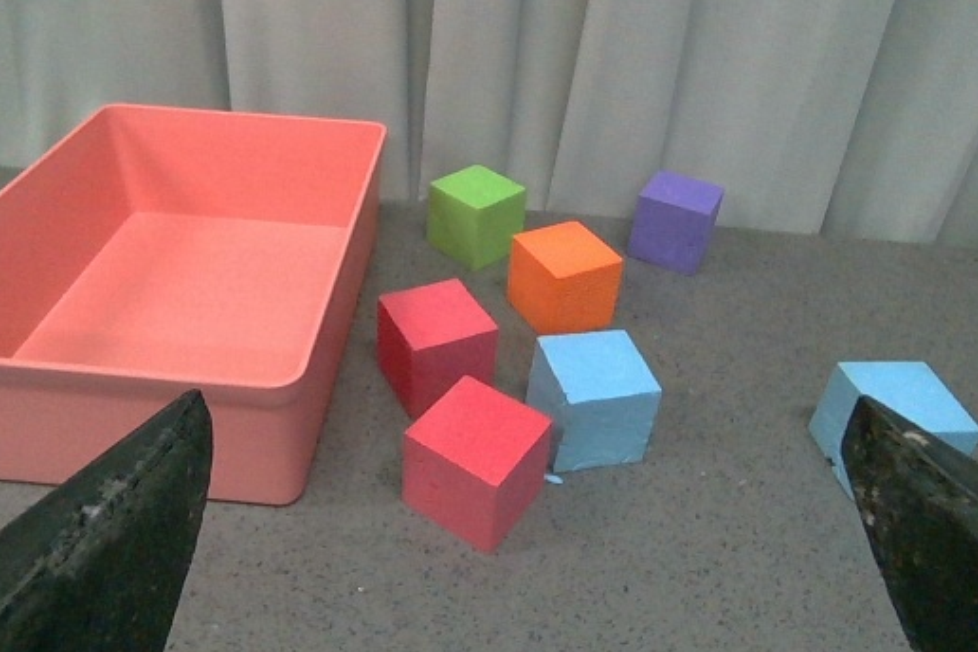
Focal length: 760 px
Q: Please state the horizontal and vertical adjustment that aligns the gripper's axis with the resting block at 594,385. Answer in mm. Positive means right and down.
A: (+75, +202)
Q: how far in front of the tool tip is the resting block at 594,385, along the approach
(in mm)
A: 273
